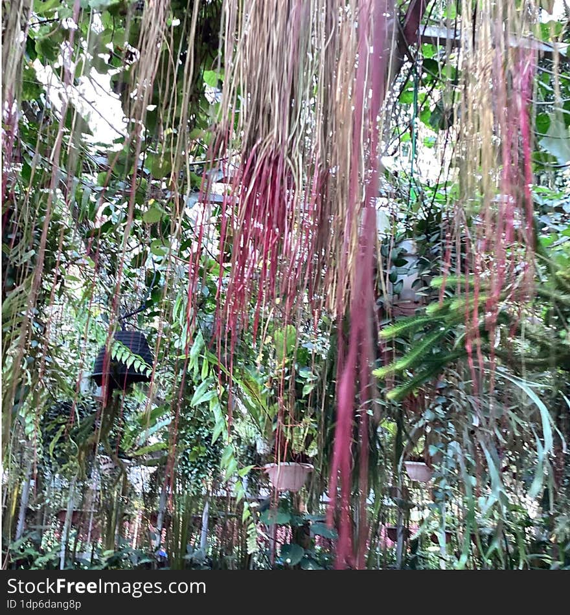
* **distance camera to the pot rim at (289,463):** 434 centimetres
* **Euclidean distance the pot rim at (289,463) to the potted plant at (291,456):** 10 centimetres
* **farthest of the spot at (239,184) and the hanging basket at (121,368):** the hanging basket at (121,368)
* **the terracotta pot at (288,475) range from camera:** 434 centimetres
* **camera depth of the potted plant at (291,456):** 443 centimetres
